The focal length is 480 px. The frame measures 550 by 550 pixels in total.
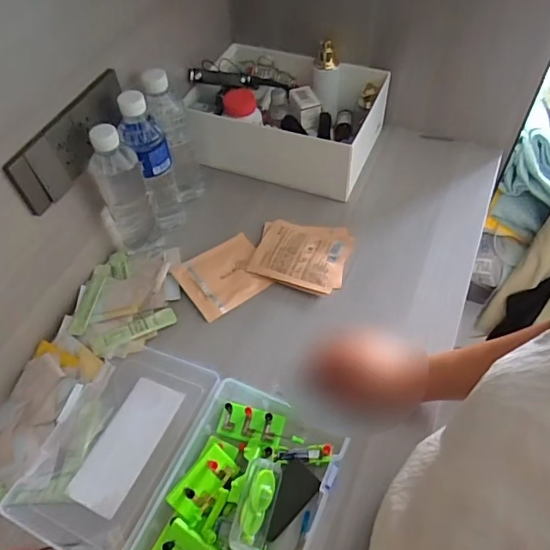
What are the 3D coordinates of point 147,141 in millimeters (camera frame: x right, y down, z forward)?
(-169, -177, 642)

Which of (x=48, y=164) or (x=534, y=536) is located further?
(x=48, y=164)

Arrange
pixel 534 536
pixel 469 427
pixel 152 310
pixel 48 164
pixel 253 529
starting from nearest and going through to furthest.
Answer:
pixel 534 536, pixel 469 427, pixel 253 529, pixel 48 164, pixel 152 310

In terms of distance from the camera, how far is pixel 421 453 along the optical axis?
1.370 feet

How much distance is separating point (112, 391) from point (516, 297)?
0.82 meters

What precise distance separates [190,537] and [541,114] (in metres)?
0.94

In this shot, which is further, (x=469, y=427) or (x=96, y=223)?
(x=96, y=223)

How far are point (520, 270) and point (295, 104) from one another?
0.57 metres

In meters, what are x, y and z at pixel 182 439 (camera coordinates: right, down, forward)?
(-0.106, 0.189, 0.553)

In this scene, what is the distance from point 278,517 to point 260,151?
0.52 meters

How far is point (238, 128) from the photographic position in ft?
2.44

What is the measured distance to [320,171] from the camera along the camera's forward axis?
2.462 feet

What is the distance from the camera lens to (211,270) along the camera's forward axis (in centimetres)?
70.4

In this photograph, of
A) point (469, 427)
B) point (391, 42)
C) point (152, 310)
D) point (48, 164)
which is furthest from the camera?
point (391, 42)

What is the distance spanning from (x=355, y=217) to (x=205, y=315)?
0.28 m

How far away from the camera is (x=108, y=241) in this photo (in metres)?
0.71

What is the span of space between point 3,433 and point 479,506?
1.698ft

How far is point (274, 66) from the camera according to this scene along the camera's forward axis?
836 millimetres

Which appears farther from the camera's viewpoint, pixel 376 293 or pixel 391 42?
pixel 391 42

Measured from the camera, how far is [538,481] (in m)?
0.23

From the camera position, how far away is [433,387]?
52.4cm

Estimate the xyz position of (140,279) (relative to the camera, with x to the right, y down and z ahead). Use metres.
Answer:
(-0.190, 0.007, 0.683)

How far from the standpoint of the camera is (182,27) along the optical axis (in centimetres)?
86.3
